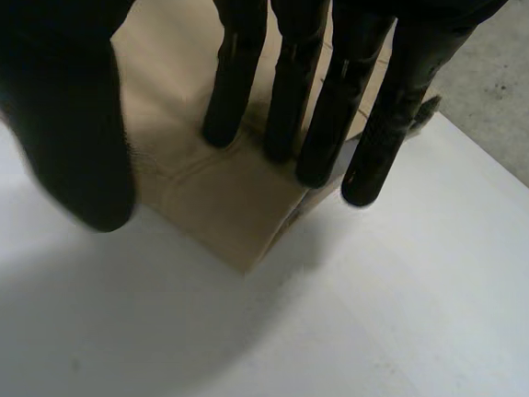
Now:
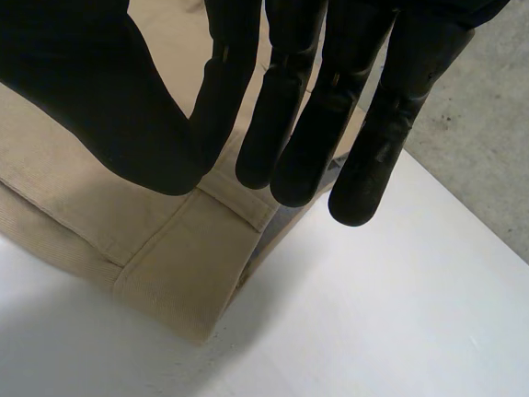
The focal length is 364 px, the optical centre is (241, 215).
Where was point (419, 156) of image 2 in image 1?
[468, 129]
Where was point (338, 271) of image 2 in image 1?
[403, 227]
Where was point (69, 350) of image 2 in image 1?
[152, 278]
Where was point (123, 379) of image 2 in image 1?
[206, 309]
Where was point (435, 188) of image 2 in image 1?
[487, 161]
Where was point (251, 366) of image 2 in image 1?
[328, 309]
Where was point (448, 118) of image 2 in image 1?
[503, 87]
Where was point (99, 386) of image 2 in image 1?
[184, 314]
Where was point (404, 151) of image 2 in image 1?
[452, 124]
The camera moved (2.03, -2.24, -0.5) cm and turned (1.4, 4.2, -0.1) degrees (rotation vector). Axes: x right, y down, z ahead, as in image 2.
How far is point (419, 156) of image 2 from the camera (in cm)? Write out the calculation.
In image 1: (468, 129)
Lens distortion: small
Corrected for the turn = (468, 129) rotated by (-1.4, -4.2, 0.1) degrees = (432, 142)
Disparity in y = 142 - 156 = -14 px
Pixels from centre = 142 - 215 = -73 px
Depth = (focal length · move down - pixels from centre · move ahead) / disparity = (364 · (-2.24) - (-73) · (-0.5)) / (-14) = (-815.36 - 36.5) / (-14) = -851.86 / (-14) = 60.8 cm
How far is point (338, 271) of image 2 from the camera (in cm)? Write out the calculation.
In image 1: (403, 227)
Lens distortion: small
Corrected for the turn = (403, 227) rotated by (-1.4, -4.2, 0.1) degrees = (372, 236)
Disparity in y = 236 - 271 = -35 px
Pixels from centre = 236 - 215 = 21 px
Depth = (focal length · move down - pixels from centre · move ahead) / disparity = (364 · (-2.24) - 21 · (-0.5)) / (-35) = (-815.36 - (-10.5)) / (-35) = -804.86 / (-35) = 23.0 cm
